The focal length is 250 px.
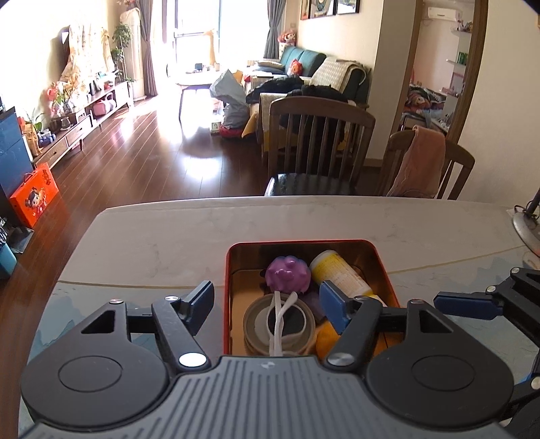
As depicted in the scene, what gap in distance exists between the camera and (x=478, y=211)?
47.6 cm

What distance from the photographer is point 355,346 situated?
0.07 metres

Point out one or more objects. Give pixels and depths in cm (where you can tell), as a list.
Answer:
- table [168,236]: 37.1 cm
- red tin [384,266]

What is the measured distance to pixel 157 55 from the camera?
10.896ft

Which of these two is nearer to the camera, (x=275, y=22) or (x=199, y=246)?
(x=199, y=246)

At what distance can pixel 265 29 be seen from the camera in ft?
10.99

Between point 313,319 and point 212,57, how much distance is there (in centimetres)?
447.2

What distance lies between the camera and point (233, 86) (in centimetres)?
200.4

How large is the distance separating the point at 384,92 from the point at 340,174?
110.2 centimetres

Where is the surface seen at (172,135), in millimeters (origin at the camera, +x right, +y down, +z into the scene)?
(-1017, -963, 2481)

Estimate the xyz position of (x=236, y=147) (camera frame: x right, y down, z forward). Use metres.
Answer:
(-0.288, -0.736, 2.308)

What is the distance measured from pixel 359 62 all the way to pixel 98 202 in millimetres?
2362

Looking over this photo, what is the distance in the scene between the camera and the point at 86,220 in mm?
1475

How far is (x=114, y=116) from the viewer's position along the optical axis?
306.6cm

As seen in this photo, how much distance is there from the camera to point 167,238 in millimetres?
368

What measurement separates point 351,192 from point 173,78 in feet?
13.50

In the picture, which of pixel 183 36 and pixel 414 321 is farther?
pixel 183 36

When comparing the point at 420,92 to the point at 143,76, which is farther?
the point at 143,76
